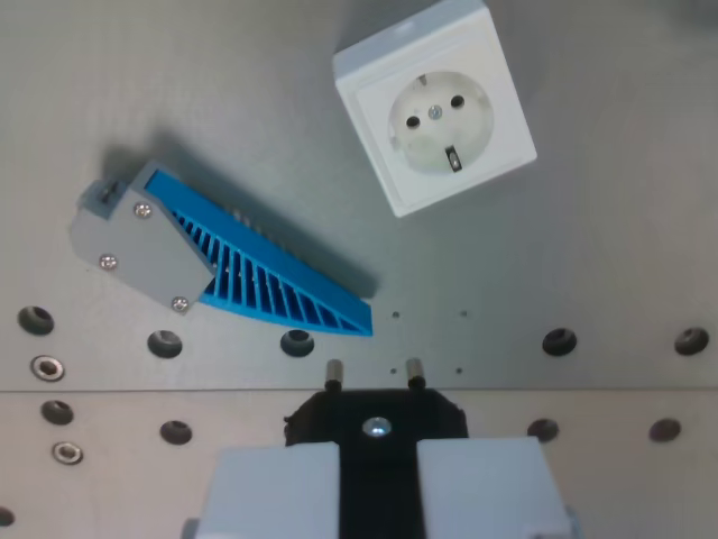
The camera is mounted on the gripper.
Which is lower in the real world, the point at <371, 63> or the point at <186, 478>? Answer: The point at <186, 478>
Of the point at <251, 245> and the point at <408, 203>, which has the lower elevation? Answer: The point at <251, 245>
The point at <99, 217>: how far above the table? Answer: Approximately 4.2 centimeters
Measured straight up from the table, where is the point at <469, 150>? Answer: Approximately 4.4 centimeters
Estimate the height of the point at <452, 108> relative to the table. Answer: Approximately 3.3 centimeters
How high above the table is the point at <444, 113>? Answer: Approximately 3.3 centimeters
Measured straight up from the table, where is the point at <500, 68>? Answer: Approximately 5.0 centimeters
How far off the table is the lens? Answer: Approximately 30.7 centimeters
